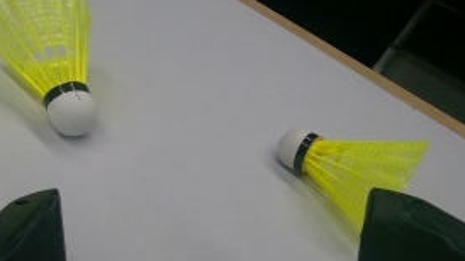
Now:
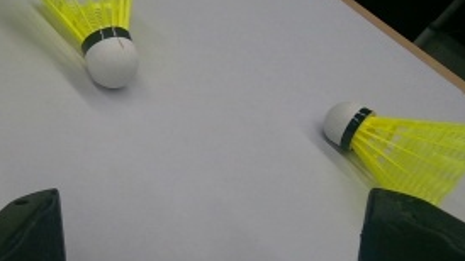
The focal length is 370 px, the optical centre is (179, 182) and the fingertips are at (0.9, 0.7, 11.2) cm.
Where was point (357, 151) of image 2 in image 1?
[310, 174]
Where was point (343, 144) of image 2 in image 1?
[297, 168]
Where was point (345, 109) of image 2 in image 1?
[294, 135]
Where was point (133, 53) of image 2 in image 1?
[90, 104]
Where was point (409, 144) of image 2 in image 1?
[351, 164]
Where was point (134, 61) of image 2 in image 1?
[93, 111]
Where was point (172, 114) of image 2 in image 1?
[132, 155]
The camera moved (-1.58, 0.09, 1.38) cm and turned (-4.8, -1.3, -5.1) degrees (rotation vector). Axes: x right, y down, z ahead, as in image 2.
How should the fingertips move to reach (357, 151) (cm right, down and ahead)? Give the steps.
In image 1: (310, 174)
Lens distortion: small
Without the rotation = (310, 174) rotated by (4.8, 1.3, 5.1) degrees = (322, 155)
Disparity in x = 322 - 357 = -35 px
Pixels from centre = 322 - 179 = 143 px
Depth = (focal length * move right - pixels from centre * move ahead) / disparity = (370 * (-1.58) - 143 * 1.38) / (-35) = (-584.6 - 197.34) / (-35) = -781.94 / (-35) = 22.3 cm
Right of the camera = (x - centre x) * depth / focal length = (357 - 179) * 22.3 / 370 = 10.7 cm
Down from the camera = (y - centre y) * depth / focal length = (151 - 182) * 22.3 / 370 = -1.9 cm
Offset = (right, down, depth) - fingertips = (10.7, -1.9, 22.3) - (0.9, 0.7, 11.2) = (9.8, -2.6, 11.1) cm
Between the fingers? no
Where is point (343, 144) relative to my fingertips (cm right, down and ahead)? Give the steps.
In image 1: (297, 168)
Lens distortion: small
Without the rotation = (297, 168) rotated by (4.8, 1.3, 5.1) degrees = (309, 148)
Disparity in x = 309 - 343 = -34 px
Pixels from centre = 309 - 179 = 130 px
Depth = (focal length * move right - pixels from centre * move ahead) / disparity = (370 * (-1.58) - 130 * 1.38) / (-34) = (-584.6 - 179.4) / (-34) = -764 / (-34) = 22.5 cm
Right of the camera = (x - centre x) * depth / focal length = (343 - 179) * 22.5 / 370 = 10.0 cm
Down from the camera = (y - centre y) * depth / focal length = (144 - 182) * 22.5 / 370 = -2.3 cm
Offset = (right, down, depth) - fingertips = (10.0, -2.3, 22.5) - (0.9, 0.7, 11.2) = (9.1, -3.0, 11.3) cm
Between the fingers? no
